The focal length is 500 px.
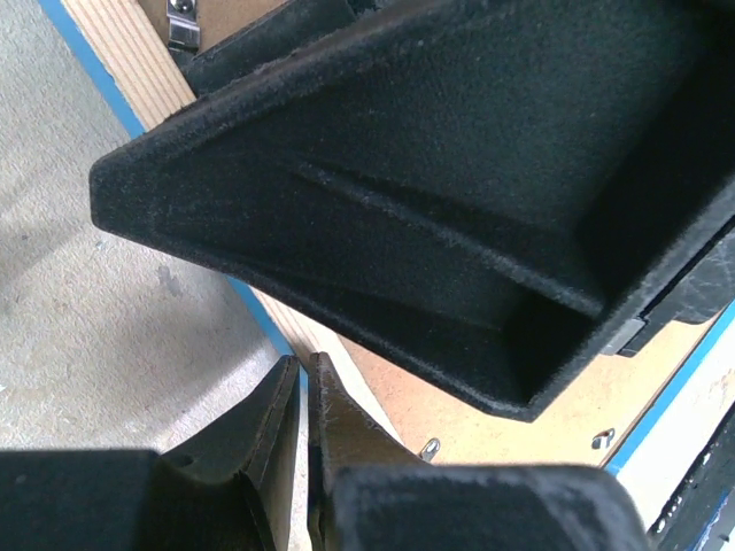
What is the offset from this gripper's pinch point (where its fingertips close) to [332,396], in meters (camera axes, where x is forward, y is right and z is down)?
(-0.042, 0.011, -0.001)

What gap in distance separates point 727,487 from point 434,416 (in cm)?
38.1

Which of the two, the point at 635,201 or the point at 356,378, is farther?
the point at 356,378

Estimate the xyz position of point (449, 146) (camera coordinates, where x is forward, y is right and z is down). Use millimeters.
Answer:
(66, 11, -17)

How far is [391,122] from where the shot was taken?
0.212ft

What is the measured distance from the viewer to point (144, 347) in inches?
5.42

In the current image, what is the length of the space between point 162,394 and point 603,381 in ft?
0.759

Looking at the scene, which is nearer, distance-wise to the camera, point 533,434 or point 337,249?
point 337,249

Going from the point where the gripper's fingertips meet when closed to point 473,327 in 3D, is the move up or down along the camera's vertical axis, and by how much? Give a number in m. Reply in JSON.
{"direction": "up", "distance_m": 0.018}

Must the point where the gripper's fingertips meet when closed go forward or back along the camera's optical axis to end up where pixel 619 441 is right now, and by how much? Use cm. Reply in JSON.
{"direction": "forward", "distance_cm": 15.3}

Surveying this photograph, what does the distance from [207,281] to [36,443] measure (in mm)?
63

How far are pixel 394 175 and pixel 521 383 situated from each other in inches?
1.51

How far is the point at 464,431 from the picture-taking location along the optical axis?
0.214 m

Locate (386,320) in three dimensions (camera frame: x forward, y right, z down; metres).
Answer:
(0.082, 0.003, 0.007)

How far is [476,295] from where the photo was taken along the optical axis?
0.081 meters

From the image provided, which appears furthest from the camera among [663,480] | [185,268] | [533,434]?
[663,480]

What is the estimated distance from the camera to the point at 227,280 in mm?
149

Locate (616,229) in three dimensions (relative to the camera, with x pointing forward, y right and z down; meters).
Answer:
(0.067, 0.033, -0.006)

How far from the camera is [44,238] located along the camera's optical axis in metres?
0.118

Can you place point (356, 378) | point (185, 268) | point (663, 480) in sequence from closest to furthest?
1. point (185, 268)
2. point (356, 378)
3. point (663, 480)

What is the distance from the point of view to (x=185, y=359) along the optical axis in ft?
0.478

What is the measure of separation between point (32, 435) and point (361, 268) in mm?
108

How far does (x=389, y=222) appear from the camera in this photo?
0.074 metres

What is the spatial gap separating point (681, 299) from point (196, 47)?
0.382 feet

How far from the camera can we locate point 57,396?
0.127 metres

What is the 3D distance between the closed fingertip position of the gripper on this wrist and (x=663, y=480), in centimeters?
34.3

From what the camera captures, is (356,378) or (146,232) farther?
(356,378)
